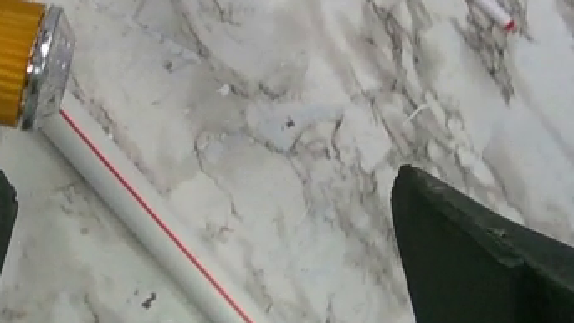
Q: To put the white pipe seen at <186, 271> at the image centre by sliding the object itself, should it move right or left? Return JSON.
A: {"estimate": "right"}
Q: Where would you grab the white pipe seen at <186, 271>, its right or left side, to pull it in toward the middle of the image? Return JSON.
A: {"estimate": "right"}
